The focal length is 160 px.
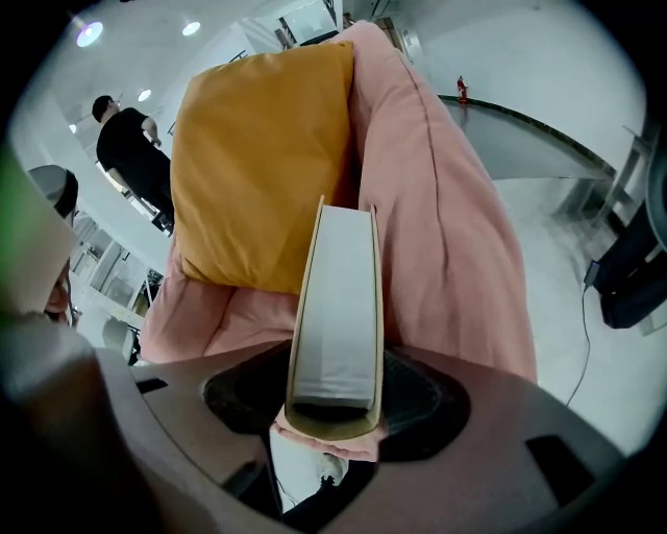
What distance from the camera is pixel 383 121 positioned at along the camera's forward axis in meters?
0.142

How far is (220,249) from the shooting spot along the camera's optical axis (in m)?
0.248

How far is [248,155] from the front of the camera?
188 mm

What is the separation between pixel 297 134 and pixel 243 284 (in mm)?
294

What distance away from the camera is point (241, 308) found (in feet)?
1.146

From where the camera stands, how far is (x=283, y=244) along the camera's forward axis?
26.0cm

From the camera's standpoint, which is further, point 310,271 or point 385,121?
point 385,121

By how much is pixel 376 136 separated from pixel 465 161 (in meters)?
0.107

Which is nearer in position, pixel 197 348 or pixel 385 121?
pixel 385 121

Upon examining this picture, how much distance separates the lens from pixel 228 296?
363mm

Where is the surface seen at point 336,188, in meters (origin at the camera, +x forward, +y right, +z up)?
(0.240, -0.001, 0.126)

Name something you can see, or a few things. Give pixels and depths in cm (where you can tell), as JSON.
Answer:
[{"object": "book", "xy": [337, 304], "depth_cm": 9.3}, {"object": "yellow pillow", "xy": [261, 155], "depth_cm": 19.0}, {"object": "pink cushion", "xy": [448, 218]}]

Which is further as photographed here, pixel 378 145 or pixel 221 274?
pixel 221 274

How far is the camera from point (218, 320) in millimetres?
326

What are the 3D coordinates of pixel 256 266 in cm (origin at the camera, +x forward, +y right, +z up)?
(27.3, -14.6, -0.1)

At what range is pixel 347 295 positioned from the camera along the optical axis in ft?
0.313

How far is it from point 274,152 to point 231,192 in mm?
91
